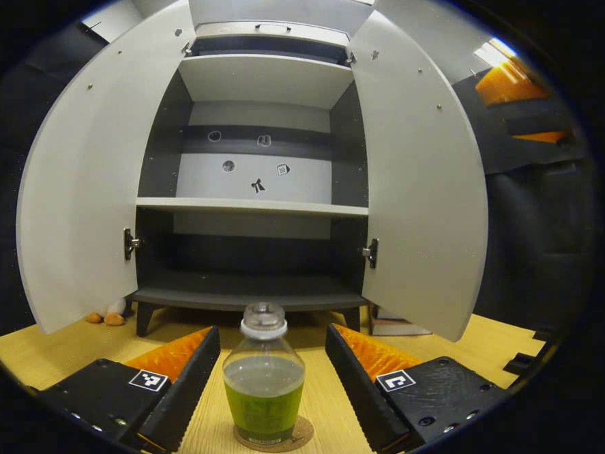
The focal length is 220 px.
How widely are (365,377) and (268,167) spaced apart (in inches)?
24.37

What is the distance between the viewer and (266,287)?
0.462 meters

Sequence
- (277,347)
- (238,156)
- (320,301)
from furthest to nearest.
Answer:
(238,156), (320,301), (277,347)

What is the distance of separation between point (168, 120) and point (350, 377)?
597mm

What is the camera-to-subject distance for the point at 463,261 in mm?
194

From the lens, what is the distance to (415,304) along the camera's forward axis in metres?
0.264

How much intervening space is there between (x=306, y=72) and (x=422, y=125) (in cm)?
39.3

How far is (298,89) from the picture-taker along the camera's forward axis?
533mm

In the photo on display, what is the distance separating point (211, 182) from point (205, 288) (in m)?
0.344

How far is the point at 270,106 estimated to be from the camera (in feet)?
2.009

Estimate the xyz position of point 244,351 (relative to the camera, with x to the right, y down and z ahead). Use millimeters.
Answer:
(-33, 85, 110)

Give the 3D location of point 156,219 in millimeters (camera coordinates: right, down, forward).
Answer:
(-313, -21, 403)

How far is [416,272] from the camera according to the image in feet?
0.895

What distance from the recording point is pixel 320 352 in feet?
1.262

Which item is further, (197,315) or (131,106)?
(197,315)

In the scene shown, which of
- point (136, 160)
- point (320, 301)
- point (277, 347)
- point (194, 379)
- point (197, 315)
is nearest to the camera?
point (194, 379)

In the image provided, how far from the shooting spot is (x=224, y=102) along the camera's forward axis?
0.575m

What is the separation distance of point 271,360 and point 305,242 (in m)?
0.527

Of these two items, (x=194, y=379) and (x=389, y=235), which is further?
(x=389, y=235)

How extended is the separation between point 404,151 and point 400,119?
67mm

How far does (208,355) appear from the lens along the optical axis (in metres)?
0.105

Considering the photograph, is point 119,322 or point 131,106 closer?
point 131,106

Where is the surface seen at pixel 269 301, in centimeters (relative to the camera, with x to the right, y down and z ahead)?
(-5.7, 15.3, 37.7)
